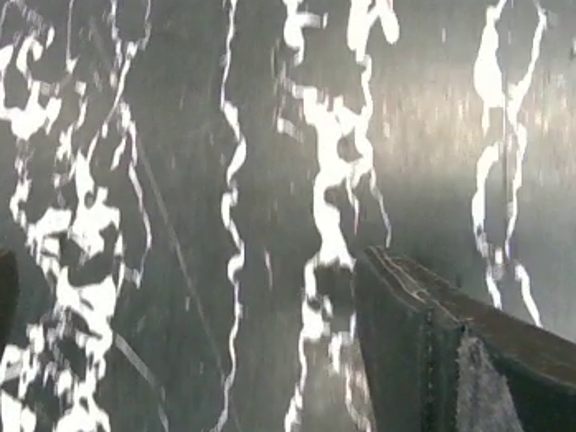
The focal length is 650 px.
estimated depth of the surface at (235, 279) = 24.8 centimetres.
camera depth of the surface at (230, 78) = 24.5 centimetres.
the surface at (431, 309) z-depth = 10.5 centimetres.
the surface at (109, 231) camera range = 25.8 centimetres.
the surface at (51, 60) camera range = 25.9 centimetres.
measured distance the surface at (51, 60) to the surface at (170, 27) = 5.4 centimetres.
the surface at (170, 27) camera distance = 24.8 centimetres.
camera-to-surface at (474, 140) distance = 22.8 centimetres.
